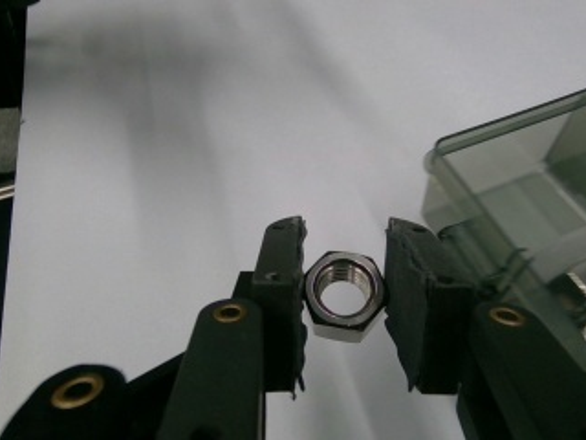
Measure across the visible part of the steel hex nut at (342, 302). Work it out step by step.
True span ≈ 2.0 cm
Edge pixels: (337, 340), (351, 253)
Apparent span = sqrt((351 - 337)^2 + (340 - 253)^2) = 88 px
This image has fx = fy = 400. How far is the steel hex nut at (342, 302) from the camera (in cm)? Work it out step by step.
Depth = focal length * true span / apparent span = 400 * 2.0 / 88 = 9.1 cm
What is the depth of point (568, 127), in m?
0.158
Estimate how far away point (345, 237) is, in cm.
17.1
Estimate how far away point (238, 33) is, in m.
0.271
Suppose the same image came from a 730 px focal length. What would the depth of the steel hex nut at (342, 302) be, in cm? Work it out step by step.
Depth = focal length * true span / apparent span = 730 * 2.0 / 88 = 16.6 cm
